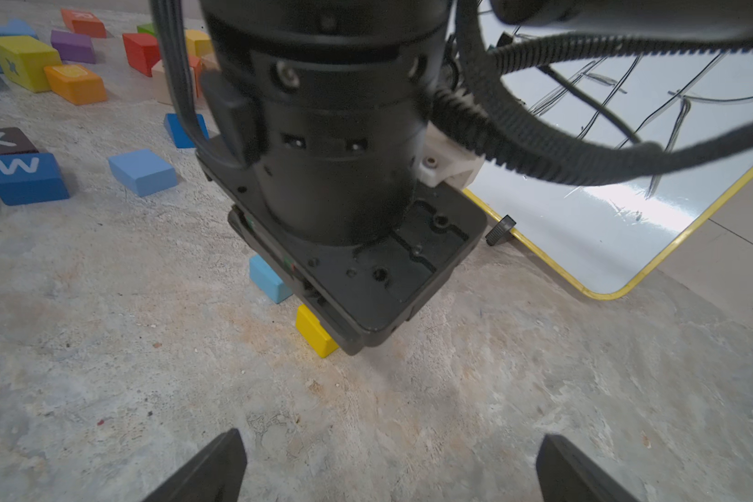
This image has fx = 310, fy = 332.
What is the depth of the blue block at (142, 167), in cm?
24.8
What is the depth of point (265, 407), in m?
0.17
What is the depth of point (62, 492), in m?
0.12
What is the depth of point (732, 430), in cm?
26.2
